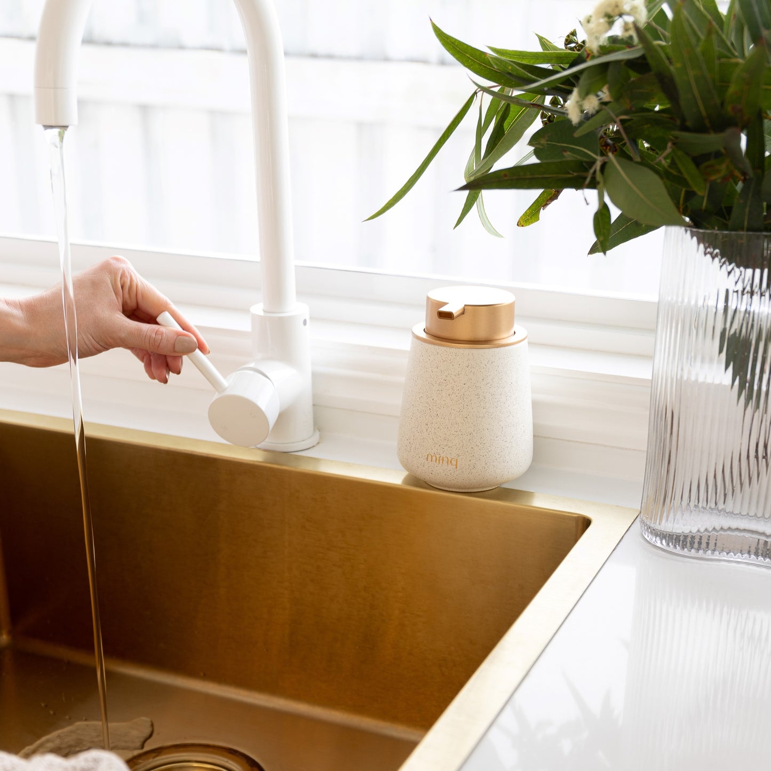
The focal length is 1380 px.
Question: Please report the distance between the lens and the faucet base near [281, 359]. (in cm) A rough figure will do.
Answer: 94 cm

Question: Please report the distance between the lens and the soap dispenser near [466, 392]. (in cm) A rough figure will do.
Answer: 86 cm

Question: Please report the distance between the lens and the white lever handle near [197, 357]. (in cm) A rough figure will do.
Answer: 92 cm

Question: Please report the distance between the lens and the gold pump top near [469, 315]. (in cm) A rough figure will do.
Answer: 85 cm

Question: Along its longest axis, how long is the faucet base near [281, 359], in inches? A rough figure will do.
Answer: 4 in

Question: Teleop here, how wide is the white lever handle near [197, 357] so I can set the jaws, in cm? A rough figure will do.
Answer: 1 cm

